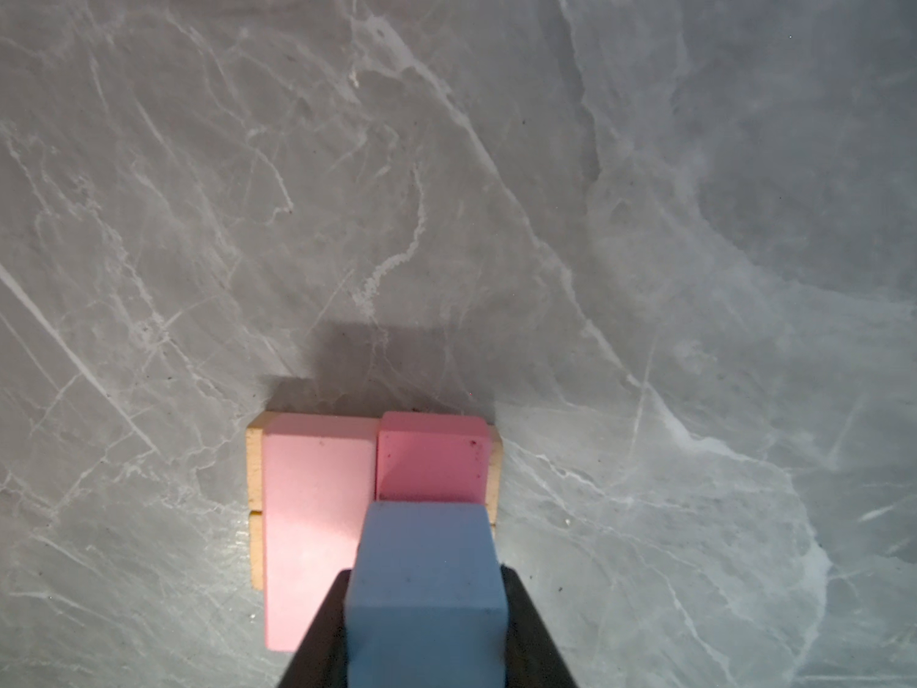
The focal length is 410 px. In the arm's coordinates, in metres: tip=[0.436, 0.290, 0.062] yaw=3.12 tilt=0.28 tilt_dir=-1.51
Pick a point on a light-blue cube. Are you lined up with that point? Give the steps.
Light-blue cube: pixel (425, 610)
Going straight down, the gripper lands at: (422, 591)
Gap right in the picture: about 0.001 m
Gap up in the picture: about 0.011 m, ignoring height (the point only appears below the landing spot because of the viewpoint)
Picture right, in the arm's axes = (cos(yaw), sin(yaw)) = (cos(3.12), sin(3.12)) = (-1.000, 0.022)
Picture up, in the arm's axes = (-sin(yaw), cos(yaw)) = (-0.022, -1.000)
Move = gap right * picture right + gap up * picture up = 0.001 * (-1.000, 0.022) + 0.011 * (-0.022, -1.000) = (-0.001, -0.011) m
New position = tip + move = (0.436, 0.290) + (-0.001, -0.011) = (0.435, 0.279) m
Length of the move = sqrt((-0.001)^2 + (-0.011)^2) = 0.011 m
Lined up (within 0.02 m)? 0.011 < 0.02, so yes
